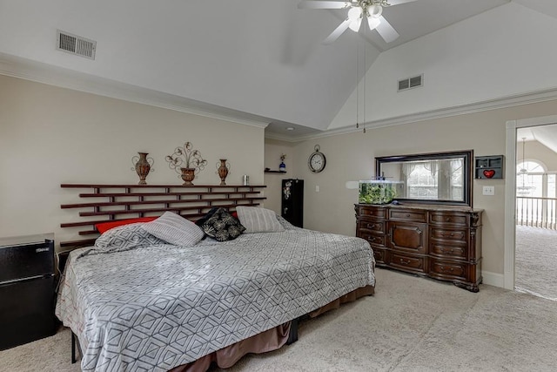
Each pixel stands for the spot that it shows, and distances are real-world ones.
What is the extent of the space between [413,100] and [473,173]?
1357 mm

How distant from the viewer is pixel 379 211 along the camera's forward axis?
13.0 ft

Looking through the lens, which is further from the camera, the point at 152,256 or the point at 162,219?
the point at 162,219

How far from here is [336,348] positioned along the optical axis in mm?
2078

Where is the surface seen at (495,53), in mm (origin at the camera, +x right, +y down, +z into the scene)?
(2744, -1672, 3344)

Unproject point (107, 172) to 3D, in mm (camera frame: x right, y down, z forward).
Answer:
(-1996, -152, 3088)

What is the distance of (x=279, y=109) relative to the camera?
4207 mm

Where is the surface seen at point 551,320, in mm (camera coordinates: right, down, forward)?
(2600, 1277, 2521)

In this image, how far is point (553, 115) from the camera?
3.01 metres

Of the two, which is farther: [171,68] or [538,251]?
[538,251]

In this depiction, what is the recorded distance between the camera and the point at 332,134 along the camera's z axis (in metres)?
5.25

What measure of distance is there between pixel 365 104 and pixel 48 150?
444 cm

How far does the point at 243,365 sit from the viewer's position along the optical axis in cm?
189

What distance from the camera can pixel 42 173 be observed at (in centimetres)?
269

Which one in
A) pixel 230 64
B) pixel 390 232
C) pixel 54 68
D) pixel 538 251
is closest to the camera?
pixel 54 68

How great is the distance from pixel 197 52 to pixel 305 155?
130 inches

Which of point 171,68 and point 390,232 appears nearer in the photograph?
point 171,68

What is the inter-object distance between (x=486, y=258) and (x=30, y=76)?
222 inches

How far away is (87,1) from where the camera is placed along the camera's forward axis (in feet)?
7.27

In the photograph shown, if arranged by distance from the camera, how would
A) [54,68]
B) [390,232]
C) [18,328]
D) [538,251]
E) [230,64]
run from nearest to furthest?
[18,328], [54,68], [230,64], [390,232], [538,251]

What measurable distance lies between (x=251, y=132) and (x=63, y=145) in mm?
2558

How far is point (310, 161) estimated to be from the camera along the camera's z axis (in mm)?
5645

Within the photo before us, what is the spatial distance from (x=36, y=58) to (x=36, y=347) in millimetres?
2453
